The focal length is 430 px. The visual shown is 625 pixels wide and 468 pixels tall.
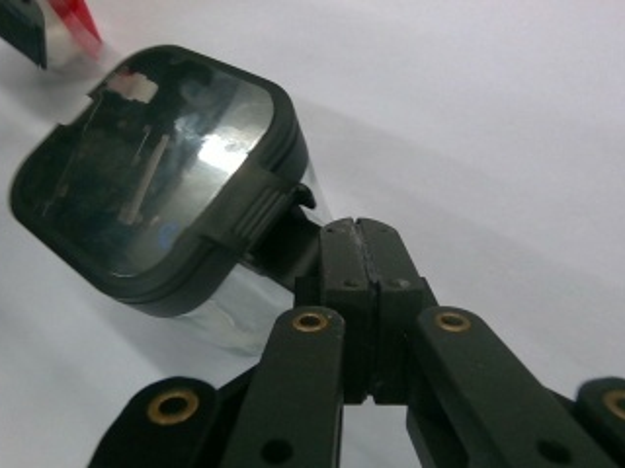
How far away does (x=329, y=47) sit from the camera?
0.262 m

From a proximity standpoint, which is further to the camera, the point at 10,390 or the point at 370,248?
the point at 10,390

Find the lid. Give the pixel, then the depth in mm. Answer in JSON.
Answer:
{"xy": [151, 184], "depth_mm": 130}

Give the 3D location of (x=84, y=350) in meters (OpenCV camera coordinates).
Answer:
(-0.109, 0.056, 0.204)

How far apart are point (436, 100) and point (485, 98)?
0.96 inches

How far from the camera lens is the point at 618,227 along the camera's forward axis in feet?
0.552

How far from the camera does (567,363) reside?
15.0cm

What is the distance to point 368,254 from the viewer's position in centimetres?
9.1

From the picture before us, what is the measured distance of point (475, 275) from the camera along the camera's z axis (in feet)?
0.571

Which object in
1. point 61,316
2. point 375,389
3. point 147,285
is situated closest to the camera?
point 375,389

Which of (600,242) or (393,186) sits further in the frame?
(393,186)

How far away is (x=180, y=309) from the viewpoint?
0.410 feet

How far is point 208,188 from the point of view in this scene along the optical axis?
0.404ft

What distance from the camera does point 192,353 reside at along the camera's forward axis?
19.0 cm

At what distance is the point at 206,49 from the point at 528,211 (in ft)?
0.758

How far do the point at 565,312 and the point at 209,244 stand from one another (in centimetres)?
13.4

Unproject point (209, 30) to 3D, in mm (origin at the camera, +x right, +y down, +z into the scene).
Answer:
(-72, -145, 301)

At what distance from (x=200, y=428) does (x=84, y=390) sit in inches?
6.90
